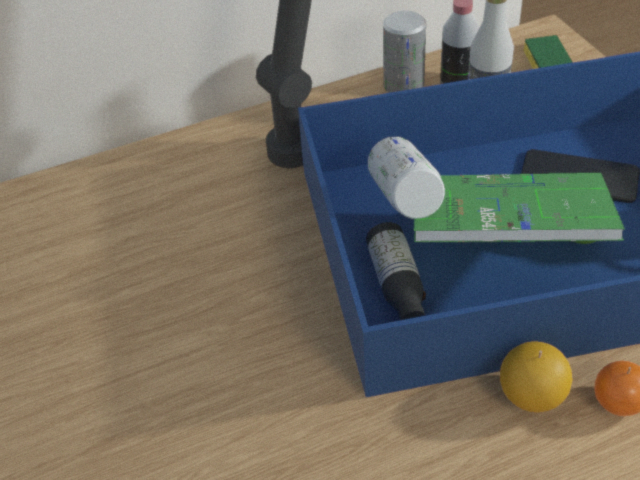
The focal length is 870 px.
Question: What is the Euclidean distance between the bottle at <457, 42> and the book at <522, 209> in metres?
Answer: 0.38

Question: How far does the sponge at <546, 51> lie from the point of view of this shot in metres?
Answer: 1.42

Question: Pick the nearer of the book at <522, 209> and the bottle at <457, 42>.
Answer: book

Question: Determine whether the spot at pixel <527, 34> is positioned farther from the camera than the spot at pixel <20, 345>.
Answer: Yes

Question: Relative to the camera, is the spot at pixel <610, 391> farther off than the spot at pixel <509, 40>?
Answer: No

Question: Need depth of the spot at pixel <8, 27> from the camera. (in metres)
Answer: 1.28

